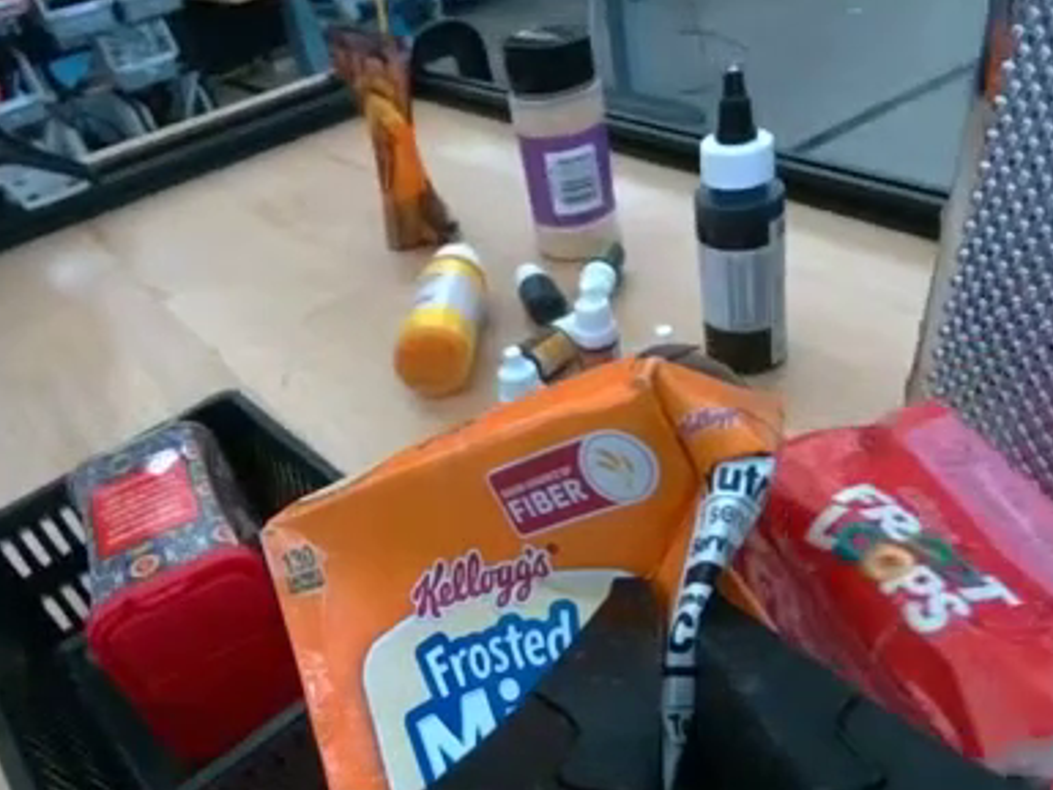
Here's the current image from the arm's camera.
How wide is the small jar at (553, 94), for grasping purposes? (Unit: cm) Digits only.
4.3
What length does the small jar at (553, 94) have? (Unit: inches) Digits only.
4.4
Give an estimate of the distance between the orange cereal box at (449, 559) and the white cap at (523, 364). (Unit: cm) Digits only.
22.3
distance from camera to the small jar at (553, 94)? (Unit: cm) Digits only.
43.4
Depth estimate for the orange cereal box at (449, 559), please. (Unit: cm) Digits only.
11.5
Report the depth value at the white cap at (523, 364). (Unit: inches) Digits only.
13.1
